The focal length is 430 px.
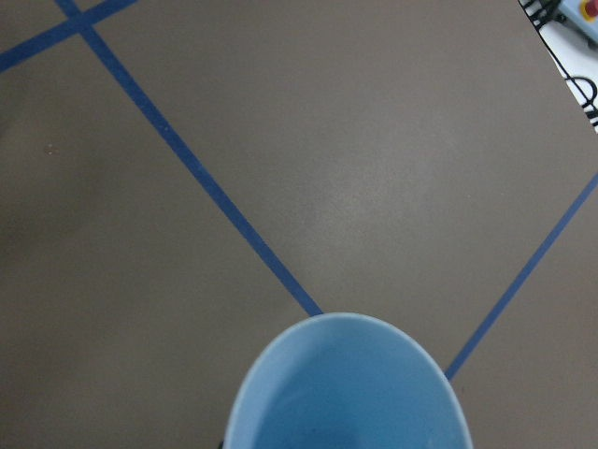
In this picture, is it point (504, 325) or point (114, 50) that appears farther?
point (504, 325)

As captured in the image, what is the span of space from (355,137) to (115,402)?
0.265m

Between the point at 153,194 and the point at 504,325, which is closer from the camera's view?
the point at 153,194

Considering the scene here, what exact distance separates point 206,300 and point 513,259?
0.300 meters

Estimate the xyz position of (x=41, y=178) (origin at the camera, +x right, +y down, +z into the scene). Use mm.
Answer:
(-161, -28, 269)

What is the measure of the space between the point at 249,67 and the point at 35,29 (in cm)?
14.3

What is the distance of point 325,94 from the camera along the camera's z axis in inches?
14.08

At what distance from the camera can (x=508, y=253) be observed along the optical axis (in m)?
0.420

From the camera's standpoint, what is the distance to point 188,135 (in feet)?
1.014

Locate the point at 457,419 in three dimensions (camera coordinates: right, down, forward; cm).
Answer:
(5.0, 6.2, 13.5)

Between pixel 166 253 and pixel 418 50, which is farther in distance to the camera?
pixel 418 50

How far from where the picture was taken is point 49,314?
0.263 metres

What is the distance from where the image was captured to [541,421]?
41.1 cm

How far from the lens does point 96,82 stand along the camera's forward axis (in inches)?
11.34

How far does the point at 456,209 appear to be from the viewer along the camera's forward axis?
0.399 metres

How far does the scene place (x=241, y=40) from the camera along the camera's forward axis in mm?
333

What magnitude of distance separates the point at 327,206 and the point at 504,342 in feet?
0.718

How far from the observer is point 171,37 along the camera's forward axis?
31.1 centimetres

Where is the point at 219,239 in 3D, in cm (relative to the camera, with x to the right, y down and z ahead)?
(-5.8, 1.2, 31.0)

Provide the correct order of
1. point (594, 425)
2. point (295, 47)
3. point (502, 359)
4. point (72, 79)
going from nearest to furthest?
point (72, 79)
point (295, 47)
point (502, 359)
point (594, 425)

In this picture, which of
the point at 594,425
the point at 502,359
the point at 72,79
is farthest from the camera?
the point at 594,425

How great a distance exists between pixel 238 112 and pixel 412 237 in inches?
7.11
